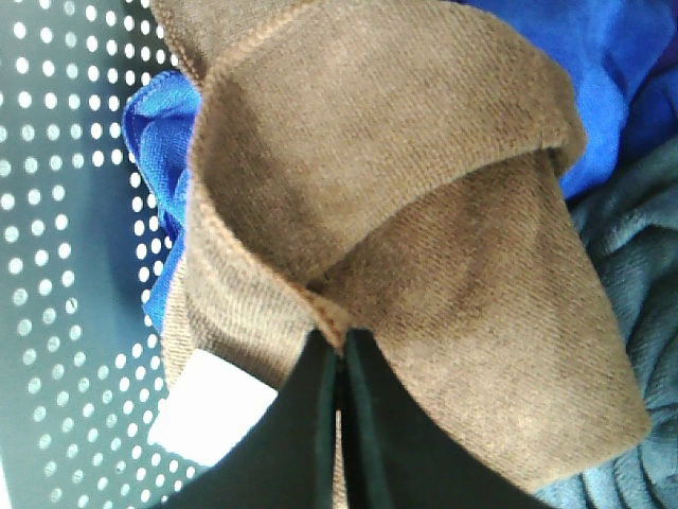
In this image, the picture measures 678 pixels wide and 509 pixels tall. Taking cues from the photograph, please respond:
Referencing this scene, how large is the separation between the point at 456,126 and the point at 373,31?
0.111 feet

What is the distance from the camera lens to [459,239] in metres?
0.136

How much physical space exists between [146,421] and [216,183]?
0.482 ft

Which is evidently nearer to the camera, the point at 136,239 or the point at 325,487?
the point at 325,487

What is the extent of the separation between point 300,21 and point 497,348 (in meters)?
0.100

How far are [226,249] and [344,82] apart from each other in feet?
0.174

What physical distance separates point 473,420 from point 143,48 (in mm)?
186

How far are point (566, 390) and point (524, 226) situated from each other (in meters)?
0.047

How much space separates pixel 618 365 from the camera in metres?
0.148

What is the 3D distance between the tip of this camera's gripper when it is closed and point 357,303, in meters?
0.021

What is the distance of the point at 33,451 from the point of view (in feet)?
0.576

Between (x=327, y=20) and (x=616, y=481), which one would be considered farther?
(x=616, y=481)

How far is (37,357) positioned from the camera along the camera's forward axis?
0.177m

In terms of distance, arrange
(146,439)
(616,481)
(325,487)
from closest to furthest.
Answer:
(325,487) → (616,481) → (146,439)

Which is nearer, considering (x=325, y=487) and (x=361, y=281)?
(x=325, y=487)

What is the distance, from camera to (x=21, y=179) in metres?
0.168

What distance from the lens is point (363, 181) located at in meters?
0.130

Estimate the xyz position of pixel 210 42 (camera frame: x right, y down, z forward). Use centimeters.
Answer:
(-4.5, -6.7, 18.8)

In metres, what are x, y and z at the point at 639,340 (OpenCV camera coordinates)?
(0.095, 0.034, 0.166)

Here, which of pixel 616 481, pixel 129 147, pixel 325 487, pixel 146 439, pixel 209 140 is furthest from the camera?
pixel 146 439

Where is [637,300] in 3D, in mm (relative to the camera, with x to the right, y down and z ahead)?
(96, 22, 169)

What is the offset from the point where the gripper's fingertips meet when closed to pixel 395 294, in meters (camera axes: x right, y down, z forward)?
(0.015, -0.015, 0.016)

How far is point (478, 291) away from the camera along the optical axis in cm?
13.5

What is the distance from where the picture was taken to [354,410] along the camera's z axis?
8.8 cm

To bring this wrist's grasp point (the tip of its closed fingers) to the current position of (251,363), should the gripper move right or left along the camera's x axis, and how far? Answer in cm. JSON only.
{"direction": "left", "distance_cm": 2.1}

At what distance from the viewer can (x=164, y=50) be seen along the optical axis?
0.225 meters

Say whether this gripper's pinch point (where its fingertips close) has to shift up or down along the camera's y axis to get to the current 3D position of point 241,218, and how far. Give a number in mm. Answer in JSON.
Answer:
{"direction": "up", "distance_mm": 35}
